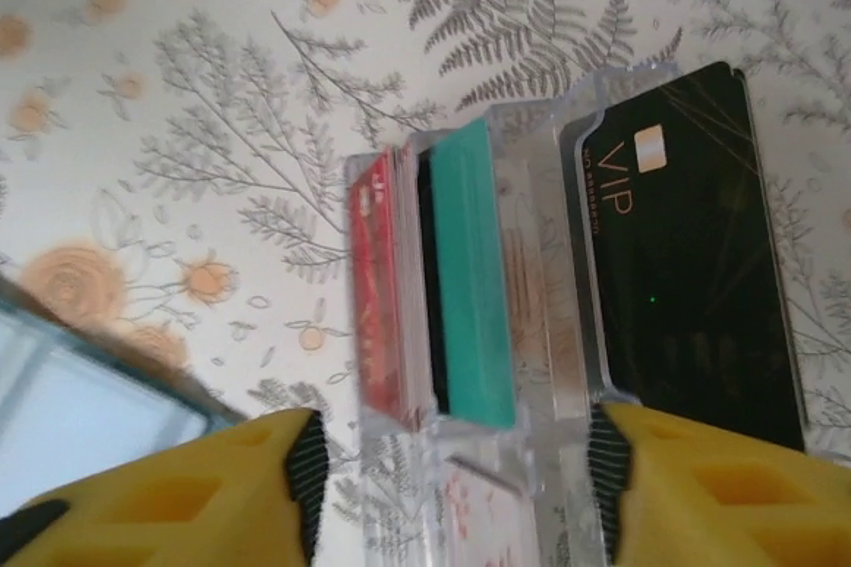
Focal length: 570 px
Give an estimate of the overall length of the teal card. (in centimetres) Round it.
around 8 centimeters
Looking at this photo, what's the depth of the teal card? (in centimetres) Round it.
16 centimeters or so.
